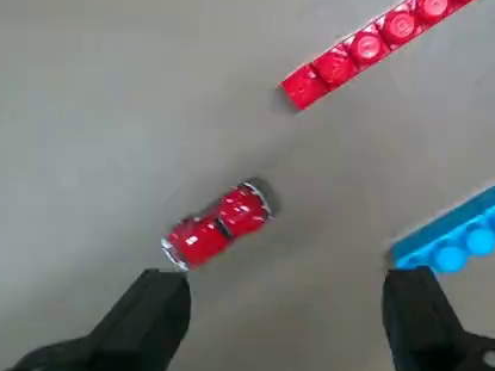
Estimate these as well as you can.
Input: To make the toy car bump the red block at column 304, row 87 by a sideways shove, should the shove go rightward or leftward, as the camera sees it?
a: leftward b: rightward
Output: b
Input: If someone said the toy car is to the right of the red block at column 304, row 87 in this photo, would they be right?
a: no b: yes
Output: a
